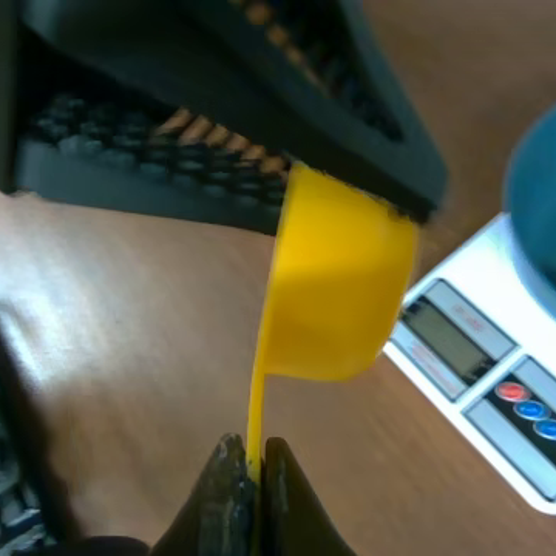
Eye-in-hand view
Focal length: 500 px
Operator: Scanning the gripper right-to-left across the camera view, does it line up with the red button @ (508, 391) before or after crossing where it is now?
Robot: Before
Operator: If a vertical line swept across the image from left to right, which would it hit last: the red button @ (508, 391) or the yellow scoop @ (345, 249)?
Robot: The red button
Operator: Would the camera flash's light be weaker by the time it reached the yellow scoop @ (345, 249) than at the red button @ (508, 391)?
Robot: No
